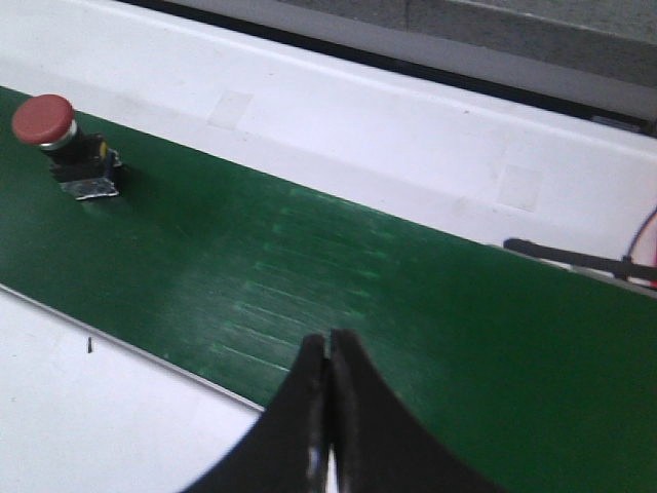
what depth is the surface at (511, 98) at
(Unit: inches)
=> It's 18.3 inches away.
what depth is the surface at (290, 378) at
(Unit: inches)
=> It's 3.6 inches away.
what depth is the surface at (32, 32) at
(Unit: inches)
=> It's 22.2 inches away.
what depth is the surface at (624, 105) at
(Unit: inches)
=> It's 16.7 inches away.
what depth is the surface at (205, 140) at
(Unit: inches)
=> It's 18.5 inches away.
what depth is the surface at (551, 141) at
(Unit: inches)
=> It's 17.2 inches away.
